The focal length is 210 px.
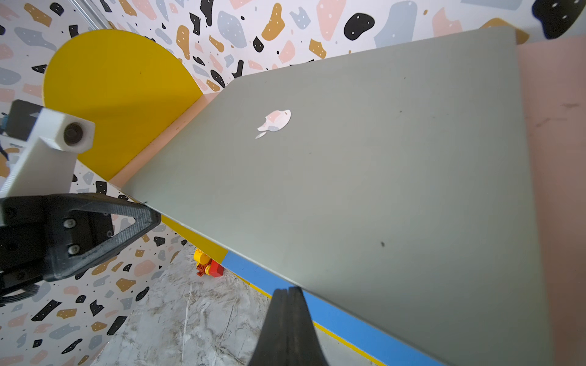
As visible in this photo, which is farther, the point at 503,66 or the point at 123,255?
the point at 123,255

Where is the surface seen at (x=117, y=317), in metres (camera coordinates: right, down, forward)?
(-0.563, 0.417, 0.675)

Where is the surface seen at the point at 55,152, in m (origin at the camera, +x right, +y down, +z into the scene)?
(-0.204, -0.024, 0.179)

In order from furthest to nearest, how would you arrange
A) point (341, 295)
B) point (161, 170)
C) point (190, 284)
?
point (190, 284) → point (161, 170) → point (341, 295)

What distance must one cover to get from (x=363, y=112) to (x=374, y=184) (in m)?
0.06

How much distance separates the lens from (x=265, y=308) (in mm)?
505

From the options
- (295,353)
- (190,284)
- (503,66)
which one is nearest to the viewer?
(295,353)

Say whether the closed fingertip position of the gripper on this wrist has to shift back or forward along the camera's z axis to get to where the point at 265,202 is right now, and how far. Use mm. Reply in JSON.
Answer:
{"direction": "forward", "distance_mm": 35}

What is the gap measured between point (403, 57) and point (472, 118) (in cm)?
8.6

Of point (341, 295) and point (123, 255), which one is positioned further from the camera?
point (123, 255)

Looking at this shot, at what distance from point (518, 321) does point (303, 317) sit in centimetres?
6.5

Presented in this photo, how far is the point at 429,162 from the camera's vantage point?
103 mm

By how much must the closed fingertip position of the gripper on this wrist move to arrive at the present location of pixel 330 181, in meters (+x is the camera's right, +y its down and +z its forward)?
(0.024, -0.051, 0.024)

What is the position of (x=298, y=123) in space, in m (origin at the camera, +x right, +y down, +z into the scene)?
(0.008, -0.045, 0.170)

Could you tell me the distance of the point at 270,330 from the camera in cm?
6.9

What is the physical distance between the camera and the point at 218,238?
0.422 feet

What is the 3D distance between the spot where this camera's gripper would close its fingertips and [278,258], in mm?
18

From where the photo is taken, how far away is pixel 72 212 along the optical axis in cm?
16.9

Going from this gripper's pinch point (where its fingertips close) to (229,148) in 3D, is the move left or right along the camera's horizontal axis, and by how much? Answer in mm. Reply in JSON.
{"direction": "left", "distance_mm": 55}

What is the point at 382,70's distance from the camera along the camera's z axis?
0.547ft

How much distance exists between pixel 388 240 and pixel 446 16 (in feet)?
0.84

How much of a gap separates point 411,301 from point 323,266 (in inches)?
1.36

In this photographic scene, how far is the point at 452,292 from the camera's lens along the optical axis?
7.2 centimetres

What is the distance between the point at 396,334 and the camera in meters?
0.07

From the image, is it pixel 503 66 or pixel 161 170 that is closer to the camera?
pixel 503 66

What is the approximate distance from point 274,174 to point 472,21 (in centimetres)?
25.4

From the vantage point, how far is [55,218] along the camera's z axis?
162 millimetres
